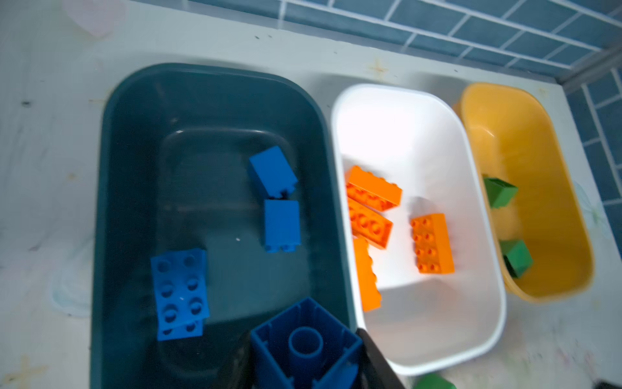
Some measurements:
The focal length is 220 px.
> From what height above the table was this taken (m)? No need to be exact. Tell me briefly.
It's 0.23 m up.
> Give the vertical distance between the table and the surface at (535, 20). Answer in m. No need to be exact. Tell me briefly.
Its height is 0.06 m.
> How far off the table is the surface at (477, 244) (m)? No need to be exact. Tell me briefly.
It's 0.06 m up.
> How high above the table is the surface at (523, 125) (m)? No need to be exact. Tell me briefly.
Its height is 0.05 m.
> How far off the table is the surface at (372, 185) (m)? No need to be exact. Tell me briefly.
Its height is 0.04 m.
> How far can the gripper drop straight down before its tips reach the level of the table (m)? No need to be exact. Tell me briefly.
The tips are 0.13 m up.
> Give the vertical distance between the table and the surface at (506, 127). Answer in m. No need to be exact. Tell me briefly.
It's 0.04 m up.
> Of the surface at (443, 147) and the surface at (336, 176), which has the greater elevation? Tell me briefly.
The surface at (336, 176) is higher.
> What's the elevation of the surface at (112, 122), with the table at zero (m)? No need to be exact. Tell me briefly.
Its height is 0.07 m.
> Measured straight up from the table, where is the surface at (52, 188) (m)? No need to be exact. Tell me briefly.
Its height is 0.00 m.
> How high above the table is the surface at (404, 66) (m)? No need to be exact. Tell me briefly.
It's 0.00 m up.
